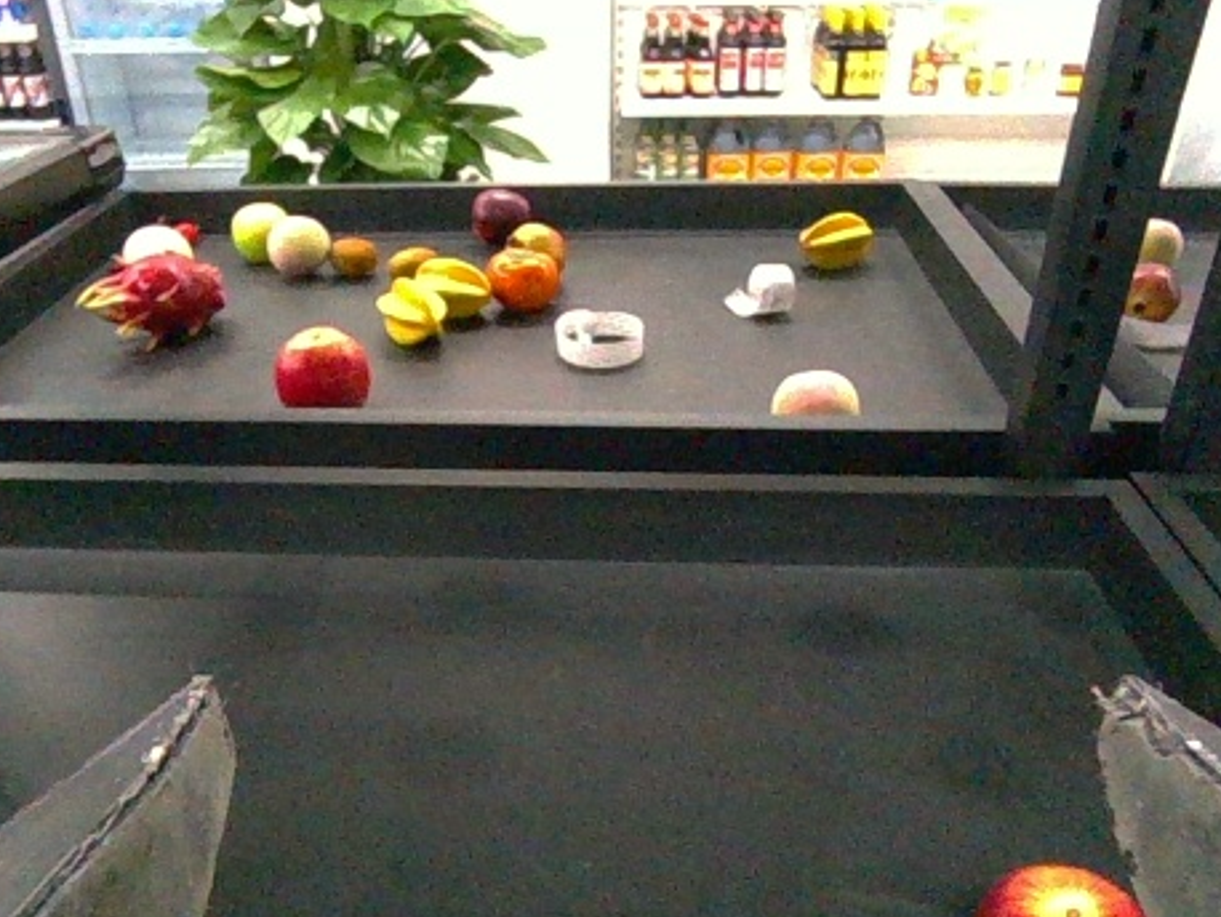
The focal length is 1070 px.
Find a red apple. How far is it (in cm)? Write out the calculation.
Position in the image: (321, 361)
Endpoints: (275, 366), (369, 366)
Size in the image = 369 − 275 = 94 px
Real size ≈ 9.1 cm
Depth = focal length × real size ÷ size in the image = 1070 × 9.1 ÷ 94 = 103.6 cm
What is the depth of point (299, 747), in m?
0.686
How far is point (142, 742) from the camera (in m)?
0.084
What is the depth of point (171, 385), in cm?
114.2
